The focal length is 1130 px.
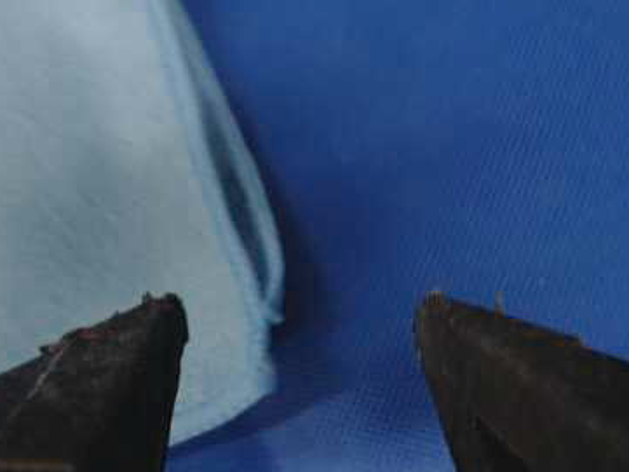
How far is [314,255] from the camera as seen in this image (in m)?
0.25

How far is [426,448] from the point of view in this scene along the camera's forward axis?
0.24 metres

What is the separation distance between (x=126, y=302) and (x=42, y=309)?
0.058ft

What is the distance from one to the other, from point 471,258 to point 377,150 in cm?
3.2

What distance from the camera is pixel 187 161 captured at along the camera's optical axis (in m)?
0.25

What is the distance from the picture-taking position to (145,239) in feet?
0.79

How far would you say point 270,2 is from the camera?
0.875ft

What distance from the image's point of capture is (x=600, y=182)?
0.26 m

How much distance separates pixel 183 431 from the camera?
0.22 metres

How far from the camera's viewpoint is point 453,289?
0.25m

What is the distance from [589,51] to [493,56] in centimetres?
2.3

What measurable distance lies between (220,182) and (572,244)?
7.9cm

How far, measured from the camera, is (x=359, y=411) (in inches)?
9.37

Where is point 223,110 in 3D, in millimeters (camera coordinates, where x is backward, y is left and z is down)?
(-253, 20, -28)

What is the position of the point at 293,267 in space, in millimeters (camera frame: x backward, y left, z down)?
(-246, 5, 7)

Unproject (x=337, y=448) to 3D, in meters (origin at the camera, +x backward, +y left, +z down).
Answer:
(-0.235, -0.005, 0.044)

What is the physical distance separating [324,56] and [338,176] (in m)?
0.03

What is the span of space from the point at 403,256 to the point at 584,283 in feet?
0.13
